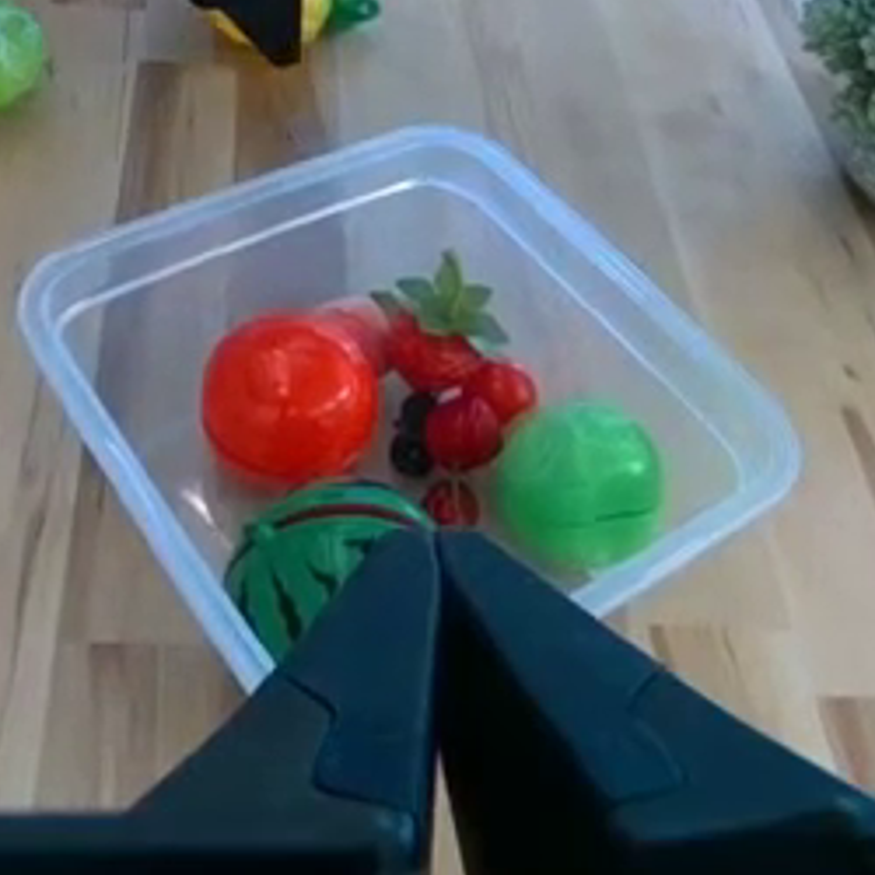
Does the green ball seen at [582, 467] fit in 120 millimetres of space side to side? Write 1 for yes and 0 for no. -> 1
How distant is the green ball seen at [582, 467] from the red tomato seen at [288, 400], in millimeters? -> 91
